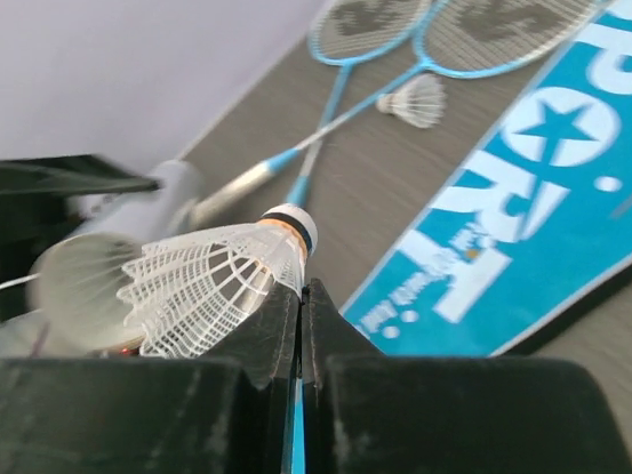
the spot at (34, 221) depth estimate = 33 cm
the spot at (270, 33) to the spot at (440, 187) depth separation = 31 cm
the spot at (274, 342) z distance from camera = 9 cm
